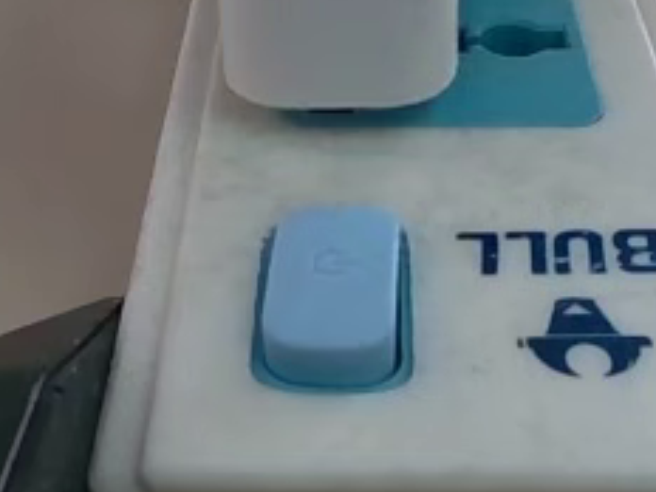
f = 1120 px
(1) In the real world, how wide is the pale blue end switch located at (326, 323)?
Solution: 0.011 m
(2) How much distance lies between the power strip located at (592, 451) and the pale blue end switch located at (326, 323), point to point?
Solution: 0.022 m
